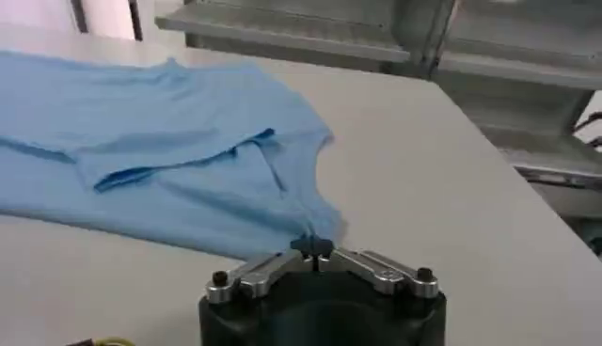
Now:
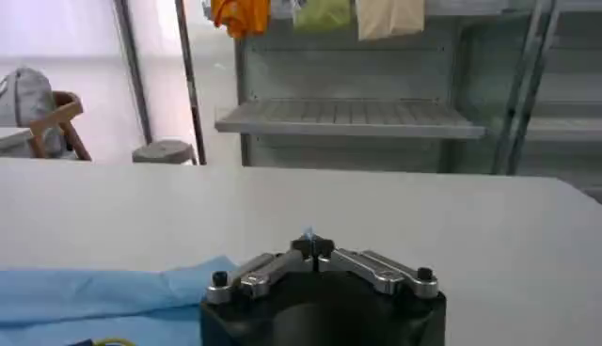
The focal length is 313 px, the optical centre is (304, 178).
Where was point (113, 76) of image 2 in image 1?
out of view
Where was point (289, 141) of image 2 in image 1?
[236, 52]
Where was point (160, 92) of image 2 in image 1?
out of view
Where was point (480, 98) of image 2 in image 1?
[413, 26]
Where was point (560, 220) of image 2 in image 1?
[413, 102]
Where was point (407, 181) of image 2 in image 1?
[313, 70]
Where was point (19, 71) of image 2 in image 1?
out of view
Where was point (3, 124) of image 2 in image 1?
out of view
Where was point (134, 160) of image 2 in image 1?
hidden
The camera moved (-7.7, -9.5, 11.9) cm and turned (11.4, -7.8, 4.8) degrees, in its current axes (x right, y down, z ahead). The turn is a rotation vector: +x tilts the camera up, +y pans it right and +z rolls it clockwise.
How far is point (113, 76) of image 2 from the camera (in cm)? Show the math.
In image 1: out of view, so can't triangulate
Depth ~ 174.1 cm
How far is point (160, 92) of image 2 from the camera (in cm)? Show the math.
In image 1: out of view, so can't triangulate
Depth ~ 171.7 cm
